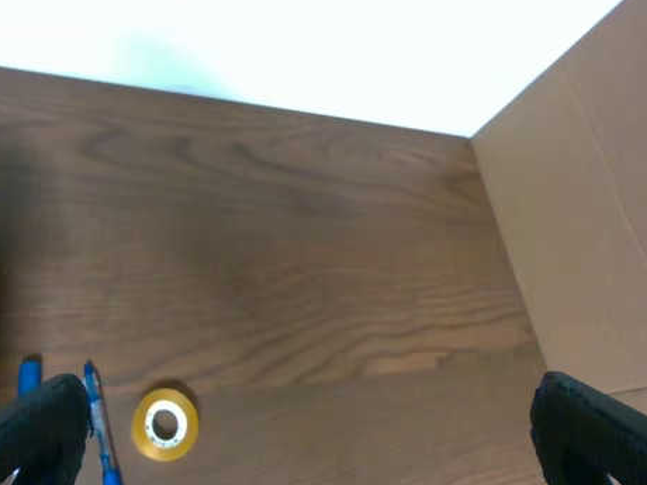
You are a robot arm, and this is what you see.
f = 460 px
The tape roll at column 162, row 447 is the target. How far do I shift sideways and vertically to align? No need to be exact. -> Left by 5 inches, down by 9 inches
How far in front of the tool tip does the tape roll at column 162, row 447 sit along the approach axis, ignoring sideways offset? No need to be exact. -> 8 inches
